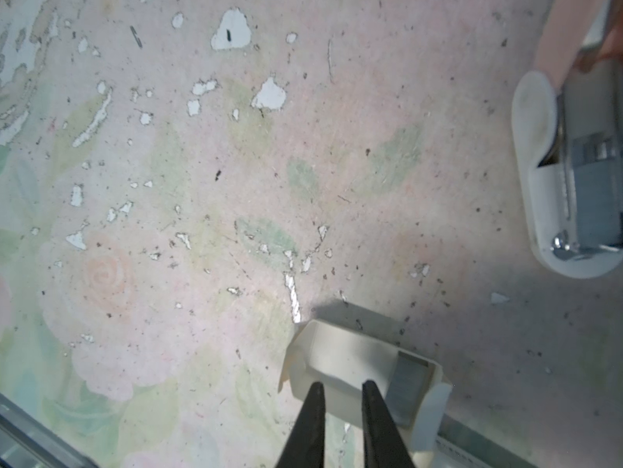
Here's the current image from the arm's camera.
Within 2 in, is the end effector aimed at the staples @ [408, 381]? Yes or no?
Yes
What is the projected distance from the fingertips to the staples @ [408, 381] along the approach direction in inches? Reply in plain English.
Around 0.5 in to go.
